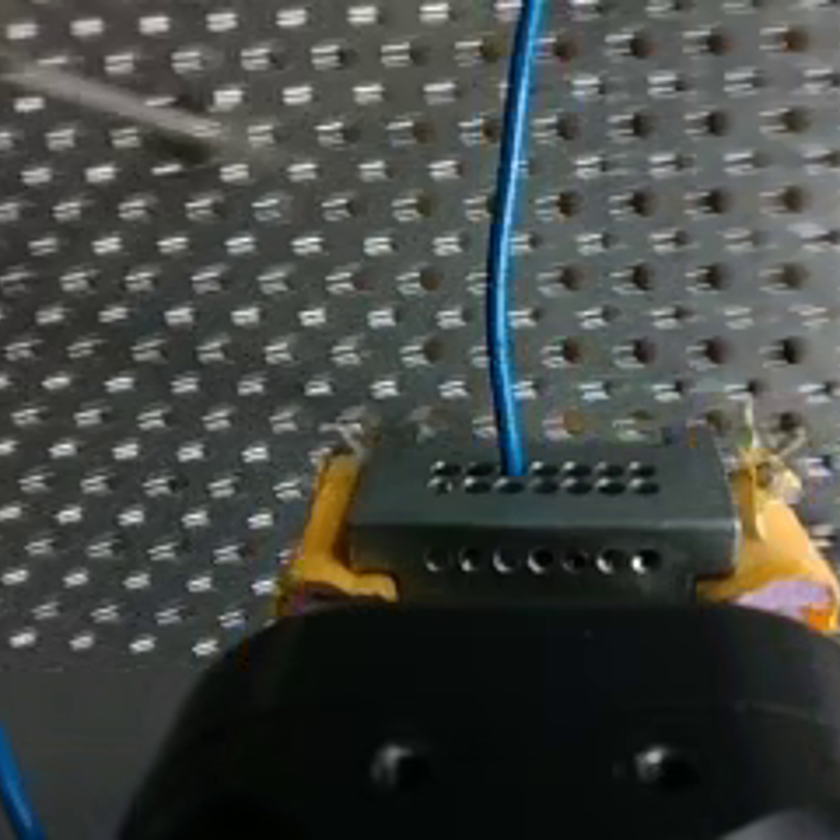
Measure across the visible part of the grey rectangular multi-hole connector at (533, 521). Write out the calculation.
Physical size ≈ 4.2 cm
Opposite edges: (351, 521), (736, 521)
Apparent size = 736 - 351 = 385 px
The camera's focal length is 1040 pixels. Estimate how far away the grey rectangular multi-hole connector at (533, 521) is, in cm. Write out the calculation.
Depth = focal length · physical size / apparent size = 1040 · 4.2 / 385 = 11.3 cm
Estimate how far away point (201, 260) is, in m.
0.299
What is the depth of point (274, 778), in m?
0.071
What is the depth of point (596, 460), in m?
0.122
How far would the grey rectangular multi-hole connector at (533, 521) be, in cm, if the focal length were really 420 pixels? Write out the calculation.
Depth = focal length · physical size / apparent size = 420 · 4.2 / 385 = 4.6 cm
